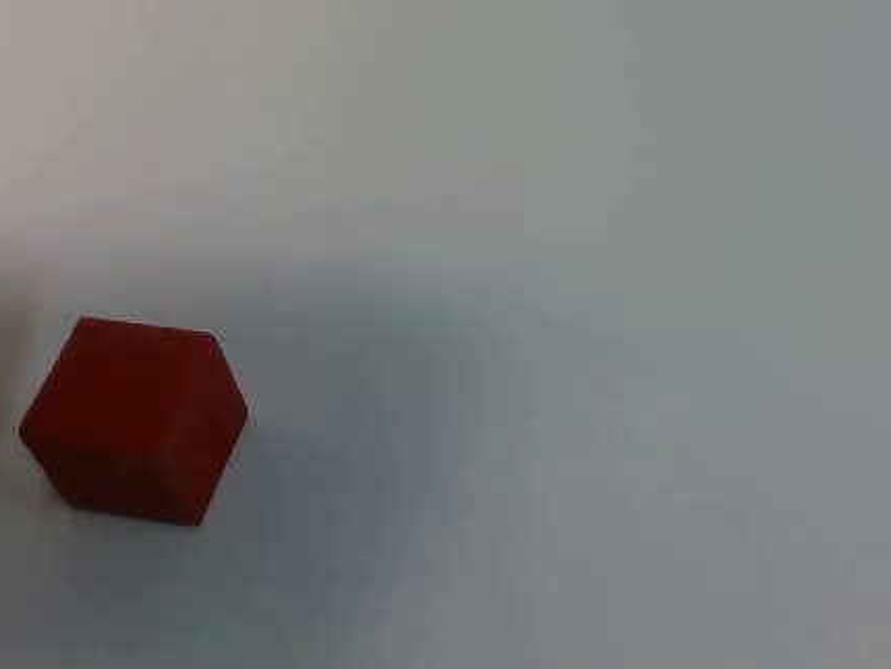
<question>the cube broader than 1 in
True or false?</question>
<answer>True.</answer>
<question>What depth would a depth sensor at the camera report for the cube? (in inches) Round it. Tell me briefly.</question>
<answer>Looking through the camera, the cube is about 16 in away.</answer>
